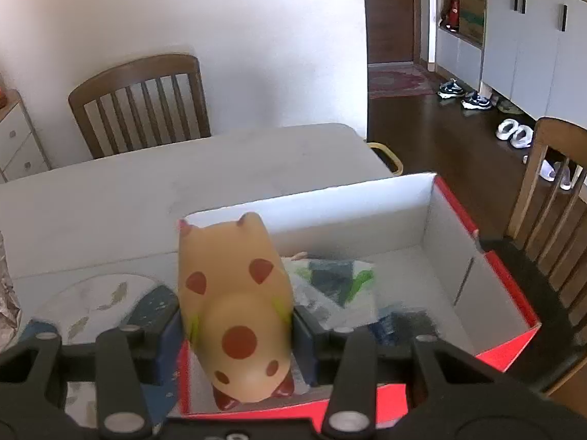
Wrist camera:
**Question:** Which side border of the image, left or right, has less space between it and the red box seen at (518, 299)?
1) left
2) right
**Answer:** 2

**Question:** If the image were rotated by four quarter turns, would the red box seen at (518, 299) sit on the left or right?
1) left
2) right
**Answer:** 2

